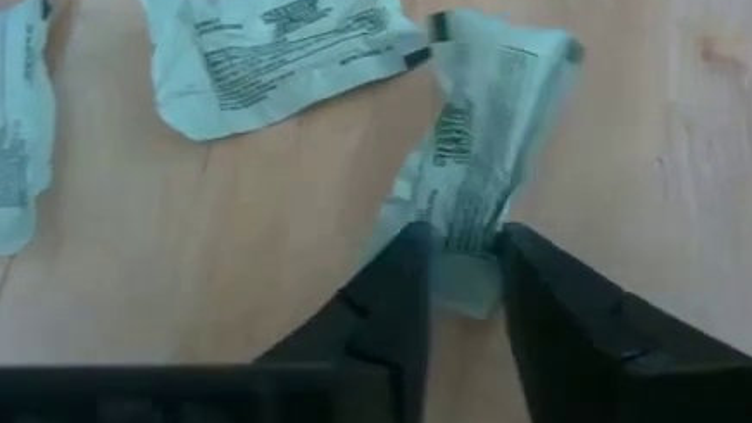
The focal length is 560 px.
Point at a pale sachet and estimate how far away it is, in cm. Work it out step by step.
Position in the image: (268, 45)
Edge pixels: (153, 68), (410, 21)
Apparent size = √((410 - 153)² + (68 - 21)²) = 261 px
Real size ≈ 5.5 cm
Depth = focal length · real size / apparent size = 560 · 5.5 / 261 = 11.8 cm
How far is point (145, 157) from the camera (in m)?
0.117
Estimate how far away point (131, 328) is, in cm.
10.7
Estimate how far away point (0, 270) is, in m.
0.111
